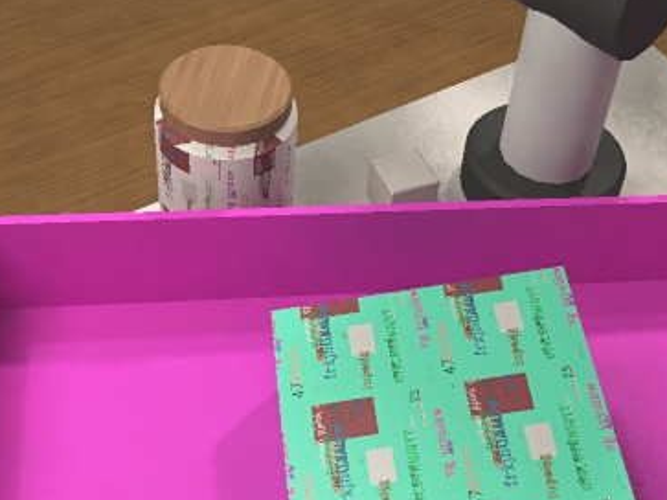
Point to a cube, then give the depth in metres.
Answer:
(401, 179), 0.798 metres

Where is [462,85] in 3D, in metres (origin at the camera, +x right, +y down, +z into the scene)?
(0.095, -0.122, 0.919)

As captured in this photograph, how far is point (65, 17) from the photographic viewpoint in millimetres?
2026

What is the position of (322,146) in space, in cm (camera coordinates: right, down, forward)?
(-0.8, -7.2, 86.5)

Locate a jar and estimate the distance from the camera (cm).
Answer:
(225,131), 69.2 cm

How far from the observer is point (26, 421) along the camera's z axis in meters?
0.694

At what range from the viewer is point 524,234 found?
2.451 ft

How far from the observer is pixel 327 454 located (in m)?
0.610

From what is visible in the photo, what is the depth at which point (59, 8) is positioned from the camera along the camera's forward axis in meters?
2.041

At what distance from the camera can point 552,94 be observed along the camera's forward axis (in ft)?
2.466

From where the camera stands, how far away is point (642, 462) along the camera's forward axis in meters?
0.698

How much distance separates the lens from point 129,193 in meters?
1.765
